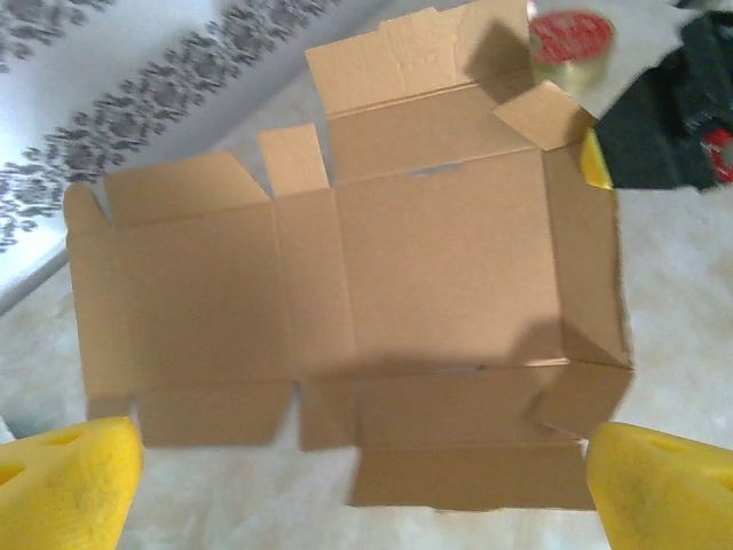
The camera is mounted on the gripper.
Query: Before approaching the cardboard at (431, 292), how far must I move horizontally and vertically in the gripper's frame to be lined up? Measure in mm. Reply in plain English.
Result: To center the cardboard at (431, 292) on the tool axis, the gripper moves 50 mm to the right and 81 mm down.
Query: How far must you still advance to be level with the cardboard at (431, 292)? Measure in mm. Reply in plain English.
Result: The approach depth from the fingertips to the cardboard at (431, 292) is about 221 mm.
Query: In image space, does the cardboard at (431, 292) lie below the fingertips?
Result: No.
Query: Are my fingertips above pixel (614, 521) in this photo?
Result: Yes.
